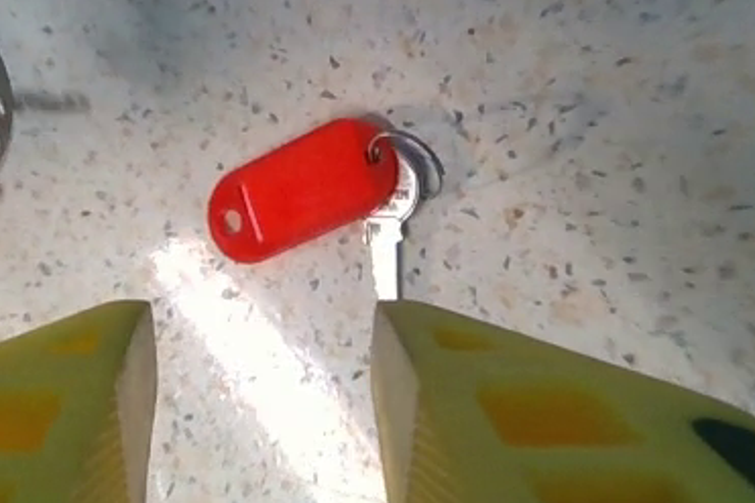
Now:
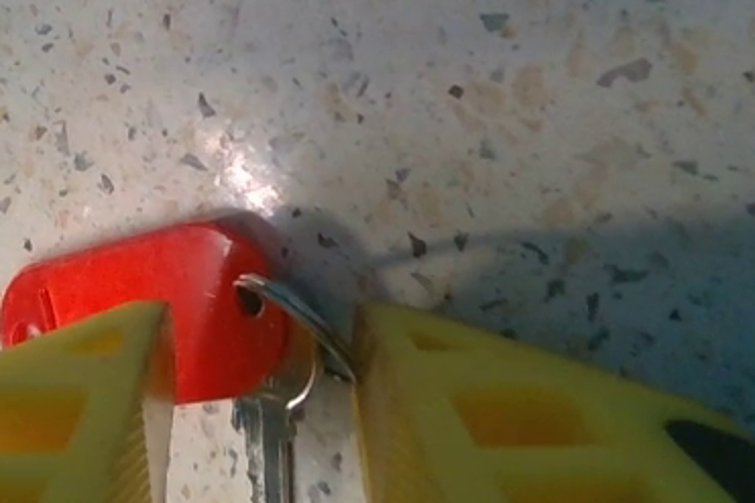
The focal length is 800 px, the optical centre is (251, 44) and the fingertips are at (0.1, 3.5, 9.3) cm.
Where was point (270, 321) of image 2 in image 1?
[383, 166]
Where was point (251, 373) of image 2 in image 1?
[374, 201]
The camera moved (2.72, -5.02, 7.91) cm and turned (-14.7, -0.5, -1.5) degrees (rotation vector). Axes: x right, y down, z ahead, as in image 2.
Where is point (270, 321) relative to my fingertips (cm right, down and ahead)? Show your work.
In image 1: (383, 166)
Lens distortion: small
Corrected for the turn = (383, 166) rotated by (14.7, 0.5, 1.5) degrees = (389, -37)
Disparity in y = -37 - 321 = -358 px
Pixels from centre = -37 - 44 = -81 px
Depth = (focal length * move down - pixels from centre * move ahead) / disparity = (800 * (-5.02) - (-81) * 7.91) / (-358) = (-4016 - (-640.71)) / (-358) = -3375.29 / (-358) = 9.4 cm
Right of the camera = (x - centre x) * depth / focal length = (270 - 251) * 9.4 / 800 = 0.2 cm
Down from the camera = (y - centre y) * depth / focal length = (321 - 44) * 9.4 / 800 = 3.3 cm
From the fingertips = (right, down, depth) - fingertips = (0.2, 3.3, 9.4) - (0.1, 3.5, 9.3) = (0.1, -0.2, 0.1) cm
Would closing now pinch that exact spot? yes
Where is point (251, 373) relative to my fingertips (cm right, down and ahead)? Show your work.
In image 1: (374, 201)
Lens distortion: small
Corrected for the turn = (374, 201) rotated by (14.7, 0.5, 1.5) degrees = (378, -3)
Disparity in y = -3 - 373 = -376 px
Pixels from centre = -3 - 44 = -47 px
Depth = (focal length * move down - pixels from centre * move ahead) / disparity = (800 * (-5.02) - (-47) * 7.91) / (-376) = (-4016 - (-371.77)) / (-376) = -3644.23 / (-376) = 9.7 cm
Right of the camera = (x - centre x) * depth / focal length = (251 - 251) * 9.7 / 800 = 0.0 cm
Down from the camera = (y - centre y) * depth / focal length = (373 - 44) * 9.7 / 800 = 4.0 cm
From the fingertips = (right, down, depth) - fingertips = (0.0, 4.0, 9.7) - (0.1, 3.5, 9.3) = (-0.1, 0.5, 0.4) cm
Would closing now pinch that exact spot? yes
